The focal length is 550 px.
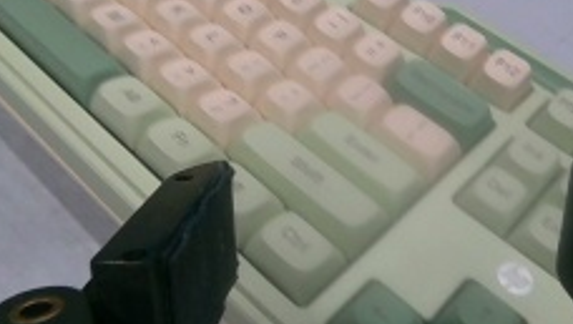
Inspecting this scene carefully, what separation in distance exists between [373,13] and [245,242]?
0.11 metres

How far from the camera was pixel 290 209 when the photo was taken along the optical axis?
156 mm

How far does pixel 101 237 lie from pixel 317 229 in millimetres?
68

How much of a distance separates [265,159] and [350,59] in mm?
56

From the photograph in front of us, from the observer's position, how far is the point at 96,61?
0.600 feet

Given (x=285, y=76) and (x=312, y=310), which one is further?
(x=285, y=76)

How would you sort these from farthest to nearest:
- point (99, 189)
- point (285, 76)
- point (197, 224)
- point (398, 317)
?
1. point (285, 76)
2. point (99, 189)
3. point (398, 317)
4. point (197, 224)

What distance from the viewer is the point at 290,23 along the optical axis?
0.20 m

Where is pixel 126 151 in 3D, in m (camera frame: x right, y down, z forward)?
(-0.046, -0.003, 0.168)

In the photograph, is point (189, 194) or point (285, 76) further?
point (285, 76)

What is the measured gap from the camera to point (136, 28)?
197 mm

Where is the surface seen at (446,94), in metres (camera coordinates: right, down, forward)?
(0.054, -0.023, 0.179)

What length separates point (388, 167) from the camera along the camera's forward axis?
16.0 centimetres

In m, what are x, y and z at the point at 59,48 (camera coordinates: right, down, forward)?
(-0.071, -0.036, 0.185)

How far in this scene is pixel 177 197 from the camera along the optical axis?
86 mm

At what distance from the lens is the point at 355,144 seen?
16.6cm

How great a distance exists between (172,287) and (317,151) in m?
0.10

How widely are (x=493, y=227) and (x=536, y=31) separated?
0.545ft

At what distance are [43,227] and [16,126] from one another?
45mm

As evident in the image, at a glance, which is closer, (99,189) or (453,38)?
(99,189)

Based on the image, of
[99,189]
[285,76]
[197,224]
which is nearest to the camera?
[197,224]

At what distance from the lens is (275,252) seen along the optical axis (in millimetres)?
142

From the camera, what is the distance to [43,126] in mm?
180
